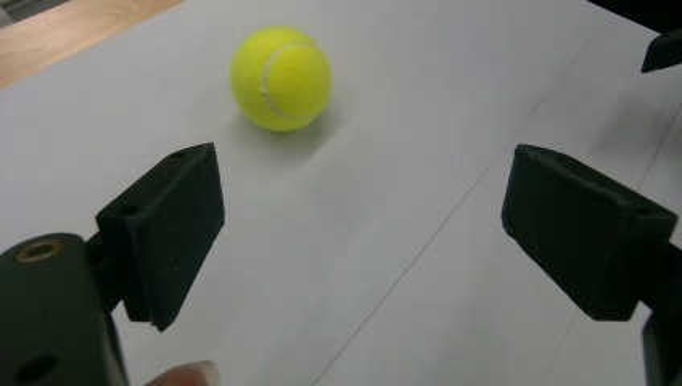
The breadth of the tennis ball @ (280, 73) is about 6.1 centimetres.
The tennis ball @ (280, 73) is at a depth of 20.4 centimetres.
